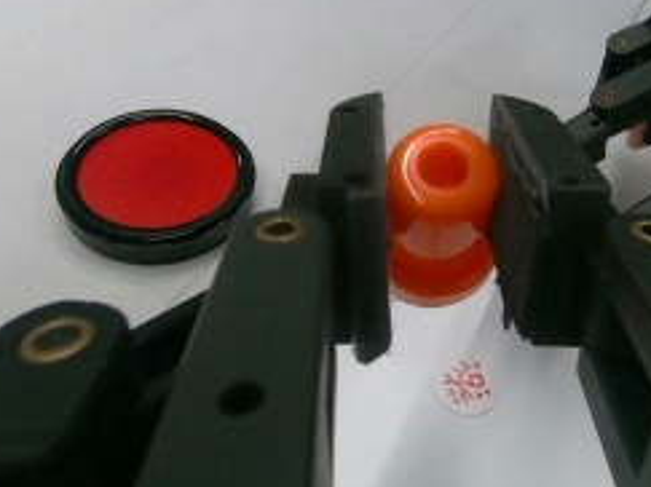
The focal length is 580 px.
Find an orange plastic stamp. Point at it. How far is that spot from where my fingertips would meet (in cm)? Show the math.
Where the fingertips would meet: at (422, 175), depth ≈ 10.8 cm
Orange plastic stamp: at (440, 161), depth ≈ 10.1 cm
Ahead = object depth − fingertip depth = 10.1 − 10.8 = -0.7 cm
Right of the fingertips ≈ 0.3 cm
Down from the fingertips ≈ -0.2 cm
Distance = √(ahead² + right² + down²) = √((-0.7)² + 0.3² + (-0.2)²) = 0.8 cm
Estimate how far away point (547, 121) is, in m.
0.098
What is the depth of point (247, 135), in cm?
25.2
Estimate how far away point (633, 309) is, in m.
0.067
